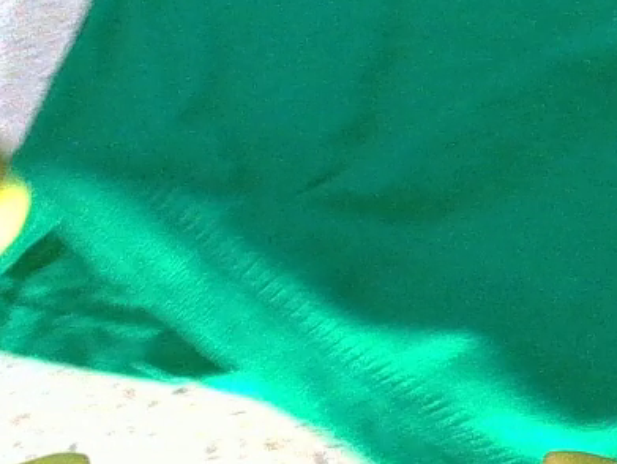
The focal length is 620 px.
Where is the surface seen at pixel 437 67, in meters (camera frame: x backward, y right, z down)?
(-0.204, 0.042, -0.054)

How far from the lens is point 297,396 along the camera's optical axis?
186mm

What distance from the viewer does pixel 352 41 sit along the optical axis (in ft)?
0.731

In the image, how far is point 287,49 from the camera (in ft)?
0.767

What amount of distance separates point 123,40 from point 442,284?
182 mm

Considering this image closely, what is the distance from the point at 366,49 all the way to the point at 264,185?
0.060m

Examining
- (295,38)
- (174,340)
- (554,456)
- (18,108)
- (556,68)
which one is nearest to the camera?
(554,456)

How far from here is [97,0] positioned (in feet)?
0.958

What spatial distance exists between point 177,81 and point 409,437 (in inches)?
6.46

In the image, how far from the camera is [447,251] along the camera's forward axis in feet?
0.593

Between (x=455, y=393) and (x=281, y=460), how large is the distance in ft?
0.191

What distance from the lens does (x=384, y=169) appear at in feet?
0.653

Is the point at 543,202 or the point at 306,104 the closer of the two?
the point at 543,202

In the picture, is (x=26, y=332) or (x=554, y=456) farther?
(x=26, y=332)

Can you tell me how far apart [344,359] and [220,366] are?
0.153 feet

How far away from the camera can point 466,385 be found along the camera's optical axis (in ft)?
0.531

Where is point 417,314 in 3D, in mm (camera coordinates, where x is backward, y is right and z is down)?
(-175, 31, 24)

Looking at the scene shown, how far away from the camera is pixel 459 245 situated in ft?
0.590

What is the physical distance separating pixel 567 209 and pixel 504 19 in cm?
6.9

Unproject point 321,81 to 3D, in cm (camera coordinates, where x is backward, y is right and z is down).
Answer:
(-22.2, 0.5, -5.4)

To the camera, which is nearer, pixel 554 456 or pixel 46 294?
pixel 554 456

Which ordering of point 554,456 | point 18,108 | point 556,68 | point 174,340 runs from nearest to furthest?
point 554,456, point 556,68, point 174,340, point 18,108

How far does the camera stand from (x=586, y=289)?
161 mm
